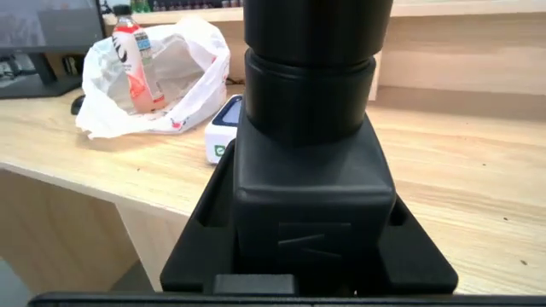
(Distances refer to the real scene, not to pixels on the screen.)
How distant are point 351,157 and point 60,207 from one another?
1291 mm

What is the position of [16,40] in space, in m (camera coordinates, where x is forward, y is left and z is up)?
(0.758, 0.702, 0.311)

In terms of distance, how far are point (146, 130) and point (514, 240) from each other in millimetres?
537

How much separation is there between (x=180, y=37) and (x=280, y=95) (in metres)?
0.620

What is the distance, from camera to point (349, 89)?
0.065m

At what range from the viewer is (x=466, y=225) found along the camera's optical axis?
0.949 feet

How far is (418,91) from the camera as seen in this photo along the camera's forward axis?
60.0 centimetres

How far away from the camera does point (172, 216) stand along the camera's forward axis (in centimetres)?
34.3

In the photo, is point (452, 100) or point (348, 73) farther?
point (452, 100)

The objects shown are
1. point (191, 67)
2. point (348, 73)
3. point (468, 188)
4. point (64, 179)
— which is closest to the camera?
point (348, 73)

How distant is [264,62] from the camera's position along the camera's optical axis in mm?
65

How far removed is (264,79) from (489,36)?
25.49 inches

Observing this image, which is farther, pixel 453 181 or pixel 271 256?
pixel 453 181

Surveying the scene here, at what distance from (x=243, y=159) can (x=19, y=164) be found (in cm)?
58.4

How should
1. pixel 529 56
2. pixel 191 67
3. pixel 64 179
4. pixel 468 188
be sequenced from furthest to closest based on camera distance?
pixel 191 67
pixel 529 56
pixel 64 179
pixel 468 188

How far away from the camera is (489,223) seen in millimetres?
290

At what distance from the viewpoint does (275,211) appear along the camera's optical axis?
63 millimetres

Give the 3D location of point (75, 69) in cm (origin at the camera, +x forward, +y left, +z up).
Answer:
(92.1, 65.8, 28.1)

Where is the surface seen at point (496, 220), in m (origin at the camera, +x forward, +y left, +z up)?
(0.291, -0.234, -0.070)

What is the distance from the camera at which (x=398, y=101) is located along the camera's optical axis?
0.563 m

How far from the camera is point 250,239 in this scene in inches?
2.72

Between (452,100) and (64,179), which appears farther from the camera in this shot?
(452,100)

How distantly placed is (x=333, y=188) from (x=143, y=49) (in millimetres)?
600
